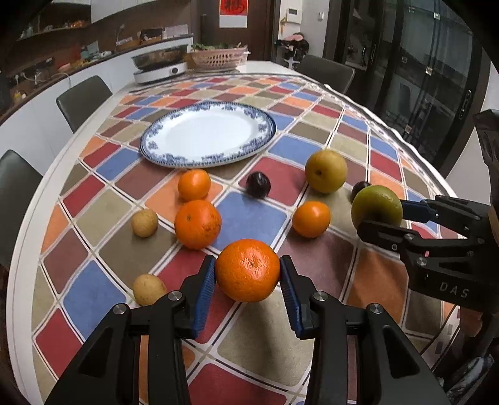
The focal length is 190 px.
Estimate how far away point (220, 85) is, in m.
0.490
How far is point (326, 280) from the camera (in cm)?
14.8
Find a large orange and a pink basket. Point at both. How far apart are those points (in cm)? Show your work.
Large orange: pixel (247, 270), depth ~ 9.7 cm
Pink basket: pixel (218, 57), depth ~ 56.9 cm
Difference in the image plane ~ 64.9 cm
Depth difference = 56.9 - 9.7 = 47.2 cm
Distance = sqrt(difference in the image plane**2 + depth difference**2) = sqrt(64.9**2 + 47.2**2) = 80.2 cm
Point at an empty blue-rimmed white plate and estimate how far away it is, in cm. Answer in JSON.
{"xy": [186, 160], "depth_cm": 22.3}
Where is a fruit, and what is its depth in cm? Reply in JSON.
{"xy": [376, 205], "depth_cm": 13.0}
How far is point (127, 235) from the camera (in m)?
0.168
